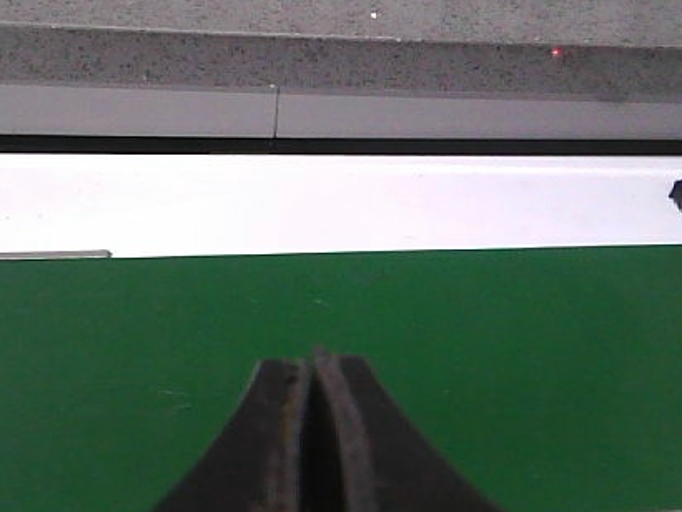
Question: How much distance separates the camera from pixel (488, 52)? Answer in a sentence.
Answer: The z-distance from the camera to pixel (488, 52) is 552 millimetres.

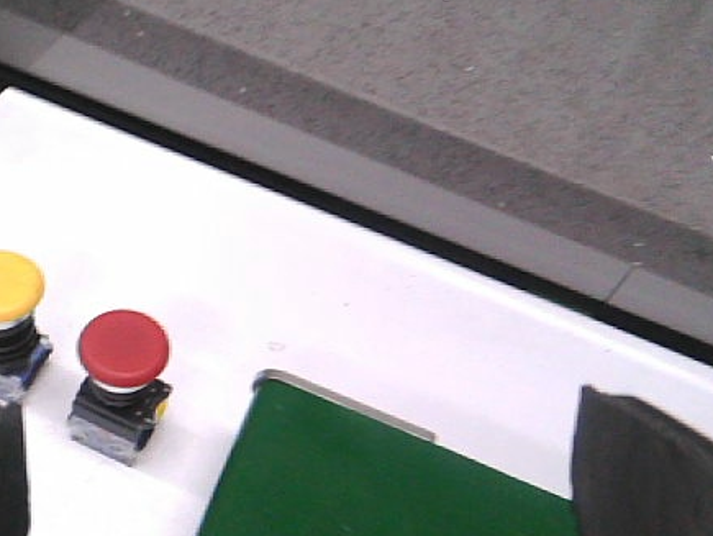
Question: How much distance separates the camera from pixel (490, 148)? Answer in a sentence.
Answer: The z-distance from the camera to pixel (490, 148) is 459 millimetres.

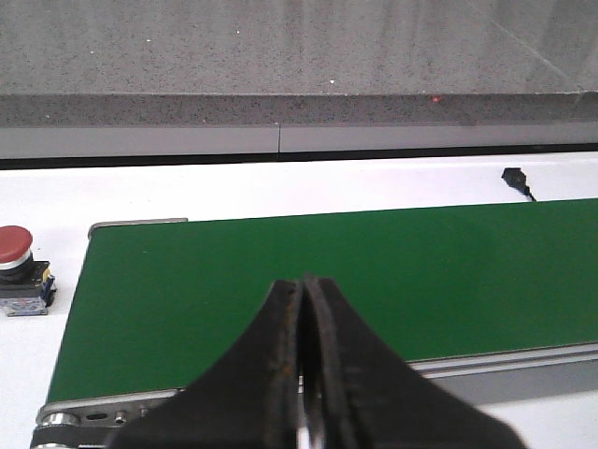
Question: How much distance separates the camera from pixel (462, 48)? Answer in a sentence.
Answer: The z-distance from the camera to pixel (462, 48) is 674 millimetres.

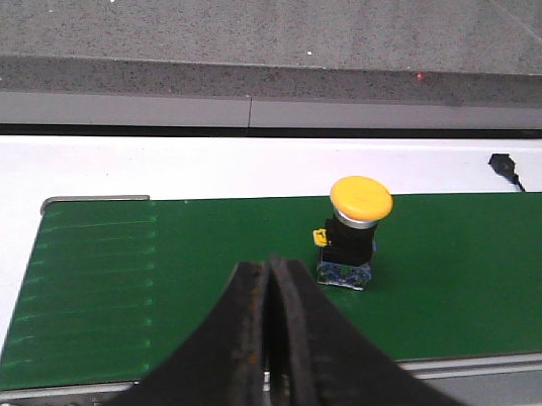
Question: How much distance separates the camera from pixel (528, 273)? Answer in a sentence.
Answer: The z-distance from the camera to pixel (528, 273) is 371 millimetres.

